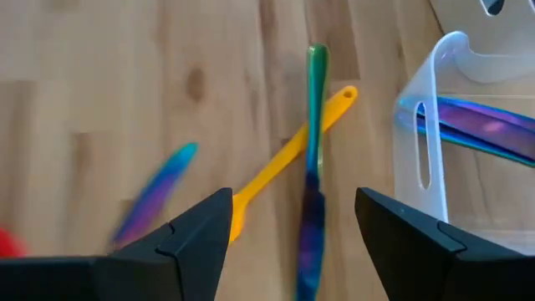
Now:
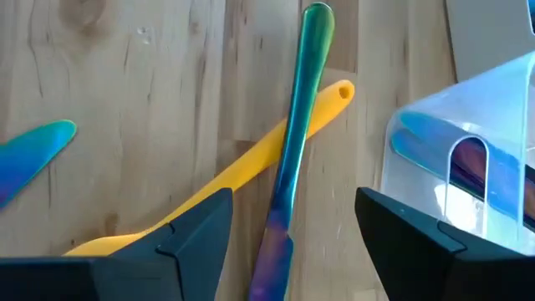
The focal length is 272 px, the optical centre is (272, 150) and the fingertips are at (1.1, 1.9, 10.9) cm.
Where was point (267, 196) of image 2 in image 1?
[304, 169]
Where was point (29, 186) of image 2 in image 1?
[182, 178]
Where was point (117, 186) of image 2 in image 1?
[220, 172]
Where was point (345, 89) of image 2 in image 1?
[349, 92]
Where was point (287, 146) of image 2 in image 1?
[311, 138]
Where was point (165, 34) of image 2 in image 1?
[233, 87]
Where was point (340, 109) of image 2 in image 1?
[348, 105]
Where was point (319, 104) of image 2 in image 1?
[330, 107]
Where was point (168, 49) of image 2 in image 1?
[235, 95]
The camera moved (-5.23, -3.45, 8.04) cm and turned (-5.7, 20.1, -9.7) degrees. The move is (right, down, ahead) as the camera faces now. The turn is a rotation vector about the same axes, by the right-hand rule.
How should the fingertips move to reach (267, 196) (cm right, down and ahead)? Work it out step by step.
In image 1: (304, 169)
Lens distortion: small
With the camera's turn undone = (304, 169) rotated by (5.7, -20.1, 9.7) degrees = (206, 139)
Shift in x = 206 - 267 = -61 px
Pixels from centre = 206 - 272 = -66 px
Depth = (focal length × move right - pixels from centre × move ahead) / shift = (272 × (-5.23) - (-66) × 8.04) / (-61) = (-1422.56 - (-530.64)) / (-61) = -891.92 / (-61) = 14.6 cm
Right of the camera = (x - centre x) × depth / focal length = (267 - 272) × 14.6 / 272 = -0.3 cm
Down from the camera = (y - centre y) × depth / focal length = (196 - 150) × 14.6 / 272 = 2.5 cm
Offset = (right, down, depth) - fingertips = (-0.3, 2.5, 14.6) - (1.1, 1.9, 10.9) = (-1.4, 0.6, 3.7) cm
Is that point where the fingertips would close? no
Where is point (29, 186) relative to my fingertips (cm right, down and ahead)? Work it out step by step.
In image 1: (182, 178)
Lens distortion: small
With the camera's turn undone = (182, 178) rotated by (5.7, -20.1, 9.7) degrees = (55, 126)
Shift in y = 126 - 186 = -60 px
Pixels from centre = 126 - 150 = -24 px
Depth = (focal length × move down - pixels from centre × move ahead) / shift = (272 × (-3.45) - (-24) × 8.04) / (-60) = (-938.4 - (-192.96)) / (-60) = -745.44 / (-60) = 12.4 cm
Right of the camera ≈ -11.3 cm
Down from the camera ≈ 1.7 cm
Offset = (right, down, depth) - fingertips = (-11.3, 1.7, 12.4) - (1.1, 1.9, 10.9) = (-12.4, -0.2, 1.5) cm
Is that point where the fingertips would close? no
